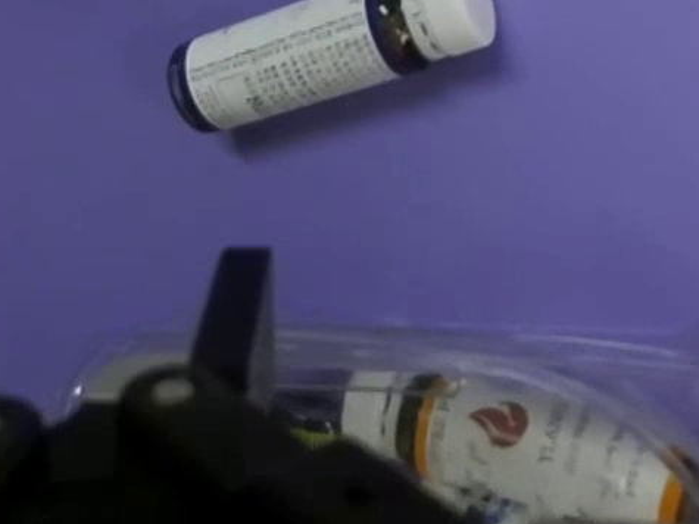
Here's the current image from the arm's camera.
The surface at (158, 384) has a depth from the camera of 12 cm.
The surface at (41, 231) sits 32 cm from the camera.
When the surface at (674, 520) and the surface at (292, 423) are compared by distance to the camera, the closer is the surface at (674, 520).
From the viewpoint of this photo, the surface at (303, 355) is 27 cm away.
